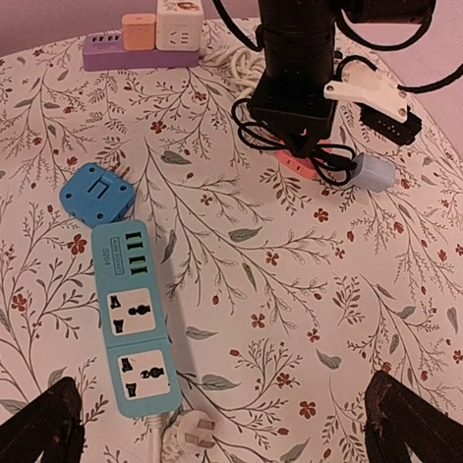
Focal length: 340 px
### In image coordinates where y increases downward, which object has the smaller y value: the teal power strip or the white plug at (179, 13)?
The white plug.

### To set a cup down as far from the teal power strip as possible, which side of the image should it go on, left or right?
Right.

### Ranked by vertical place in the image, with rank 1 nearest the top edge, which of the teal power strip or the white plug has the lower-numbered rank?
The white plug.

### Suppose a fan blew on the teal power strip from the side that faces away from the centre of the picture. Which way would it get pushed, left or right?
Right.

